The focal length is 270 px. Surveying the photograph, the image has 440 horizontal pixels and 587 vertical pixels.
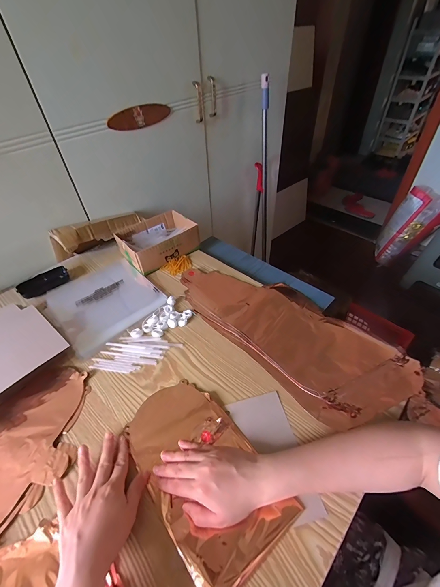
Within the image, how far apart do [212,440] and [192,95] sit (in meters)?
0.91

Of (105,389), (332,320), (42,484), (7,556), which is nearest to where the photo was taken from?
(7,556)

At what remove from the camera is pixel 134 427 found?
0.41 m

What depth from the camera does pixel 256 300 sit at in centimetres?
58.3

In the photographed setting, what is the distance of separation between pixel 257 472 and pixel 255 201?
1.11 meters

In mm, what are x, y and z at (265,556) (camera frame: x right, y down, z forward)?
(53, 303, 309)

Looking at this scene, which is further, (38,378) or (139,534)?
(38,378)

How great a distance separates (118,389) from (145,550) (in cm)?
21.9

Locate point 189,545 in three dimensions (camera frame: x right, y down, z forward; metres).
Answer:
(-0.036, 0.295, 0.315)

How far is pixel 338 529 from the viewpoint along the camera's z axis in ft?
1.06

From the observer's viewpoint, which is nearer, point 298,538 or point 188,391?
point 298,538

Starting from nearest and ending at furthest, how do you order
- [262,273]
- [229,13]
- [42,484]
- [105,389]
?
1. [42,484]
2. [105,389]
3. [262,273]
4. [229,13]

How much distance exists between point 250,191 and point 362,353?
907 millimetres

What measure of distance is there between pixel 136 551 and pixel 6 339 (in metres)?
0.42

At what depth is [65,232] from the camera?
0.69 metres

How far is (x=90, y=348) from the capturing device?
0.52 metres

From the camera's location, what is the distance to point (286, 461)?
33.8 cm

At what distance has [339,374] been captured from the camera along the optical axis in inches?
18.19

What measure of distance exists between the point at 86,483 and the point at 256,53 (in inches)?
50.06

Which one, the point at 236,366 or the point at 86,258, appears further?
the point at 86,258

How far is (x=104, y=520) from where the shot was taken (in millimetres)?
302

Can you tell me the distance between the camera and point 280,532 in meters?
0.32

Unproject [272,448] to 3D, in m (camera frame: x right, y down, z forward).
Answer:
(0.077, 0.225, 0.390)
